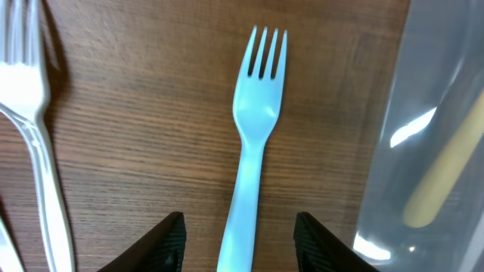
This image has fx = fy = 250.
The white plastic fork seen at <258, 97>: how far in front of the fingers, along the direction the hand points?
Roughly 0.053 m.
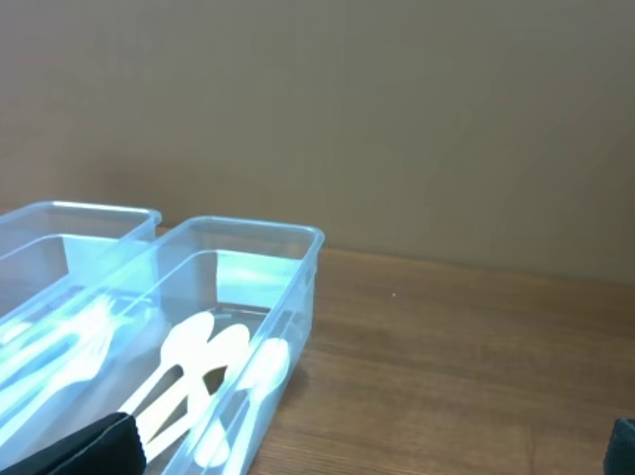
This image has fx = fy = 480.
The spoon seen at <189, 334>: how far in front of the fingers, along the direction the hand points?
Roughly 0.276 m.
